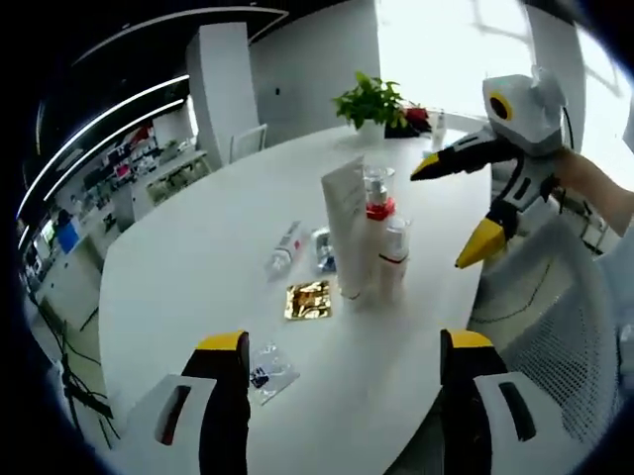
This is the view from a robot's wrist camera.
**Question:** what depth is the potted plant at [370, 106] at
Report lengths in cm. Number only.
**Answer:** 79.8

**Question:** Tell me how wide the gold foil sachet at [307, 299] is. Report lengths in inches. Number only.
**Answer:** 2.5

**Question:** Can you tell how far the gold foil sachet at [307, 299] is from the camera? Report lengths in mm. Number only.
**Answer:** 290

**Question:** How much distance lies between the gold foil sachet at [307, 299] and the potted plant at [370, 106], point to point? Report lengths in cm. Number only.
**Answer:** 88.7

